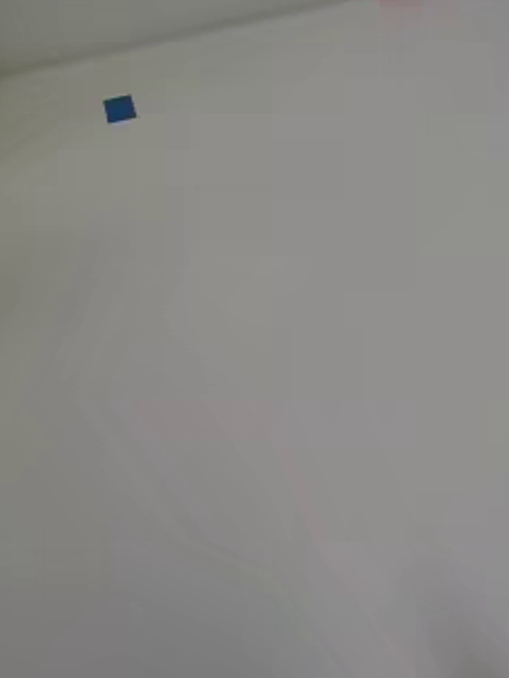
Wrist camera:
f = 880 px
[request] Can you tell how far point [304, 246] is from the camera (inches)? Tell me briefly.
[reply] 16.6 in.
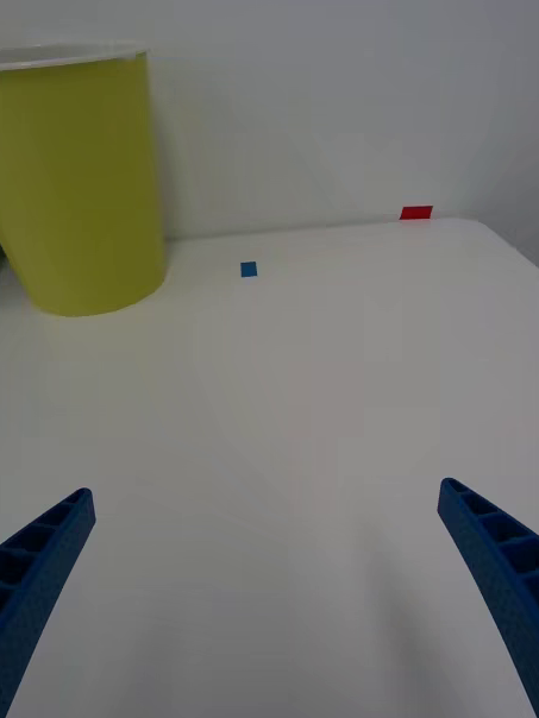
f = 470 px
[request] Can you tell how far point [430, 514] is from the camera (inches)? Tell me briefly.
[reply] 11.6 in.
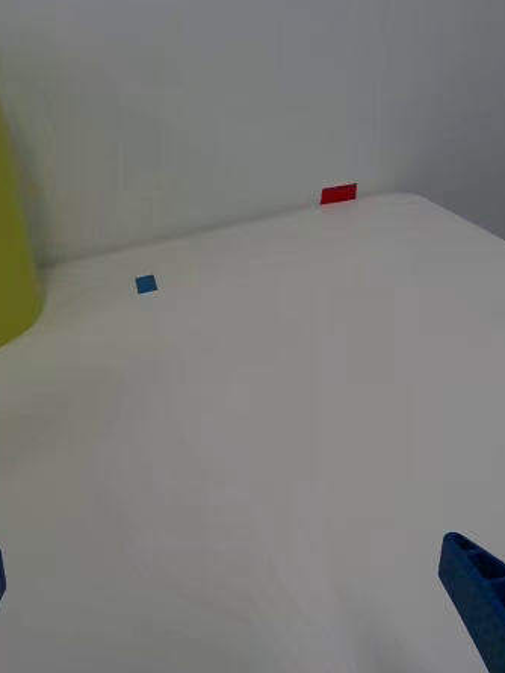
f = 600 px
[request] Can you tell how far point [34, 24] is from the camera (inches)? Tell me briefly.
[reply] 21.4 in.
